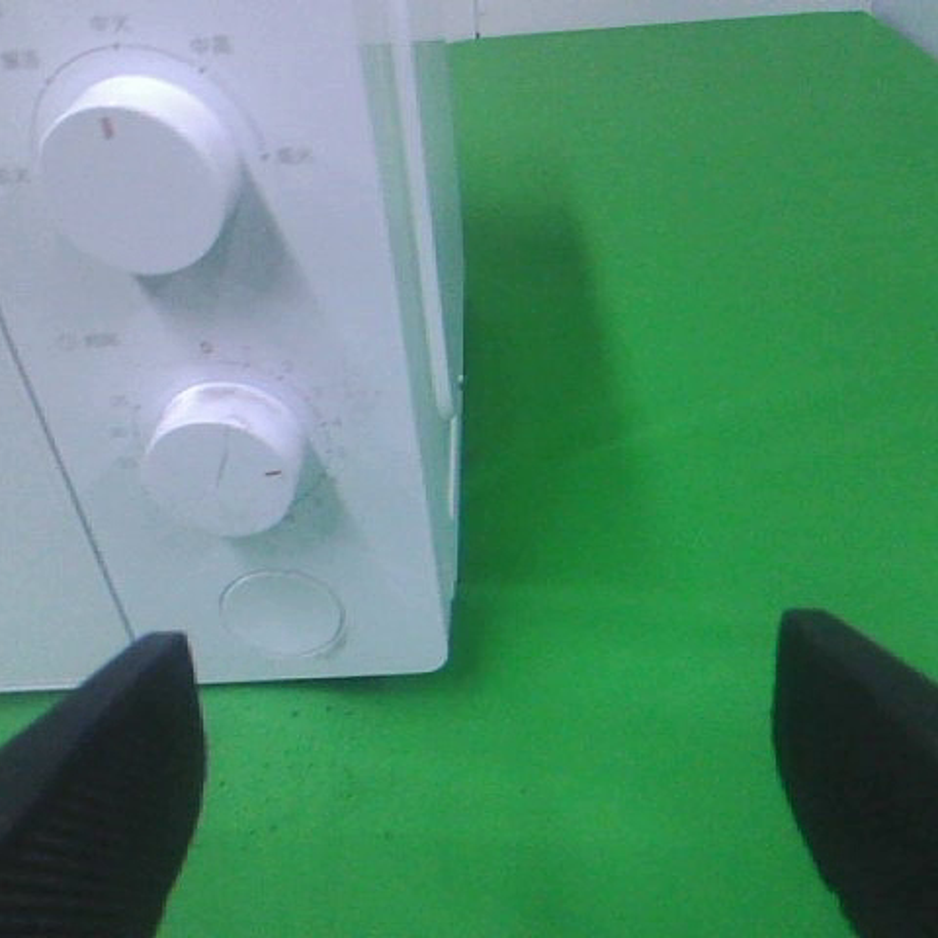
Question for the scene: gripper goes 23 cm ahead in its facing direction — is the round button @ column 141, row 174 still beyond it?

No

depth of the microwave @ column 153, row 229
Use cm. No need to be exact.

Around 20 cm

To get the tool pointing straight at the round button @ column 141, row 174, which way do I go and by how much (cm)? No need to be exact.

Left: 6 cm and up: 5 cm

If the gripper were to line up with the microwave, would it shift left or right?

Left

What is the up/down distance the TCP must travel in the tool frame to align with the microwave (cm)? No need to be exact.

Up: 4 cm

